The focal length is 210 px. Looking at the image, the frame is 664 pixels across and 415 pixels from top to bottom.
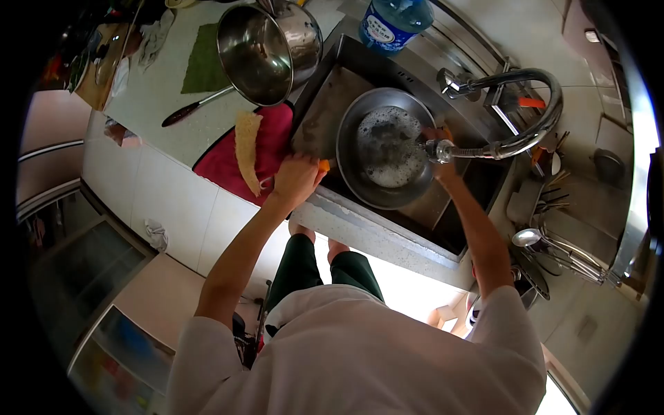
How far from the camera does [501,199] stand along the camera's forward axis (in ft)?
1.869

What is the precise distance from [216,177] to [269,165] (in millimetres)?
134

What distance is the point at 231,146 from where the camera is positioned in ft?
1.356

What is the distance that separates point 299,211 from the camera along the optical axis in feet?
1.640

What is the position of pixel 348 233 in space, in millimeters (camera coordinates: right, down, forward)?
(19, 81, 530)

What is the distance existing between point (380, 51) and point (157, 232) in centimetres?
180.4

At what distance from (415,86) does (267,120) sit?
398 mm

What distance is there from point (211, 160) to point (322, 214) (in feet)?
0.984

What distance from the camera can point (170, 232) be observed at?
1213mm

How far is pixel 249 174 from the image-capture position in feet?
1.383

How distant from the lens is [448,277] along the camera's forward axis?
61.5cm

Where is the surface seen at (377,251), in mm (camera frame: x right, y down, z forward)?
(99, 133, 553)

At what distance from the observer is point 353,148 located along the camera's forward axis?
0.617 m

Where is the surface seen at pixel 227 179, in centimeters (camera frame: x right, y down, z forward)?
(-26.1, -5.0, 43.9)

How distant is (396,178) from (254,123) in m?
0.460

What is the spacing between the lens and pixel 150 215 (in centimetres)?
113.2

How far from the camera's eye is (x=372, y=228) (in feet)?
1.752
